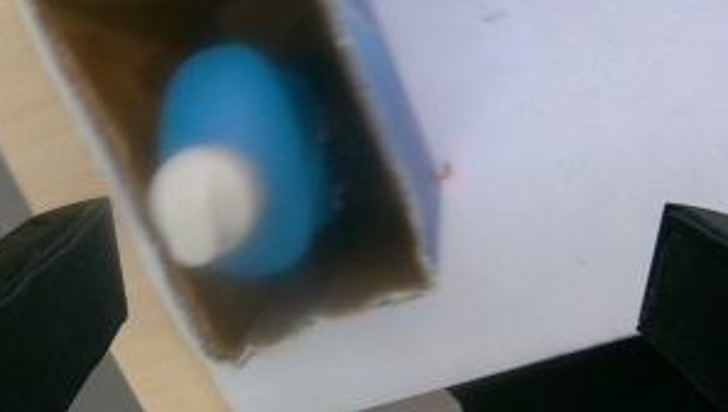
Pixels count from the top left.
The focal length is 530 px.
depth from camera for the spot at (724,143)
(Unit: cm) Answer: It's 31.8 centimeters away.
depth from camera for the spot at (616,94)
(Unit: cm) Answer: Close to 31.7 centimeters.
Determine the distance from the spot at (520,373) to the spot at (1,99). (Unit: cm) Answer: Approximately 49.0 centimeters.
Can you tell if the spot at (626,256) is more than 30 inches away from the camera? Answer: No
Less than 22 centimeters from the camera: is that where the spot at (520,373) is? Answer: No
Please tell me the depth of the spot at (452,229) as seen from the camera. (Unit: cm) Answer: Its depth is about 35.1 centimeters.
